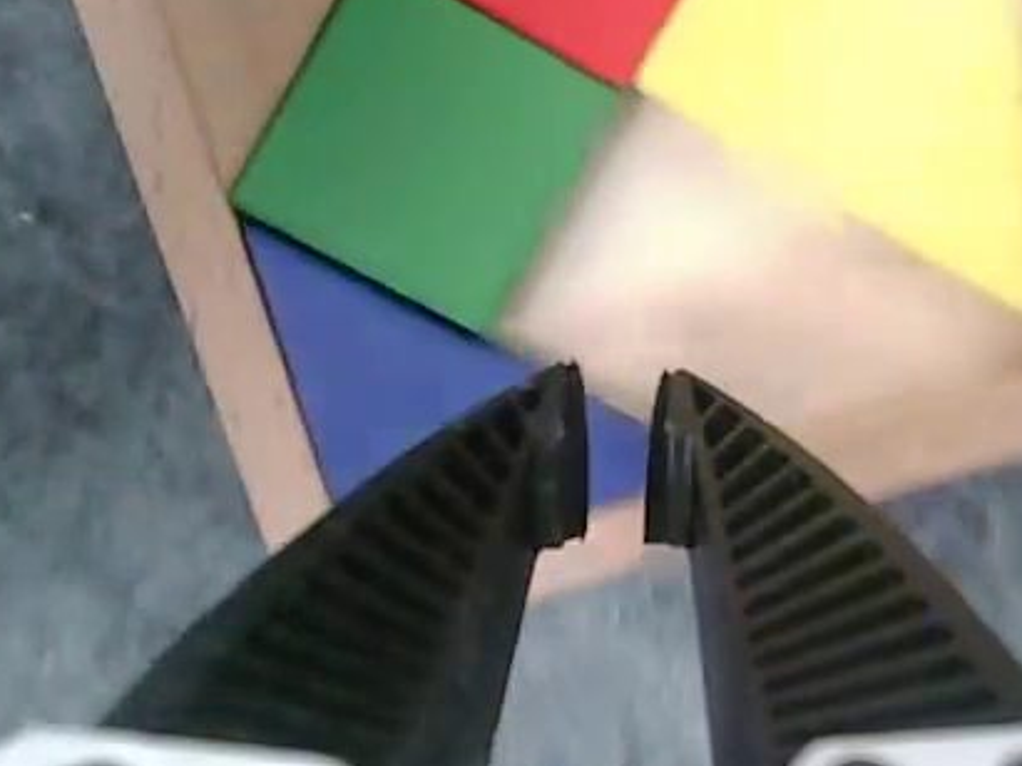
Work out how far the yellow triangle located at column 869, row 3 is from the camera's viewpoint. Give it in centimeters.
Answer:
It's about 14.0 cm away.
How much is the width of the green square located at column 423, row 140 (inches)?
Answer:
I'd estimate 1.4 in.
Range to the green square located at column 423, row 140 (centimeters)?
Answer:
It's about 13.7 cm away.
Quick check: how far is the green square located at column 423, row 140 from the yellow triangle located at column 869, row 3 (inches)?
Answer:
About 2.3 in.
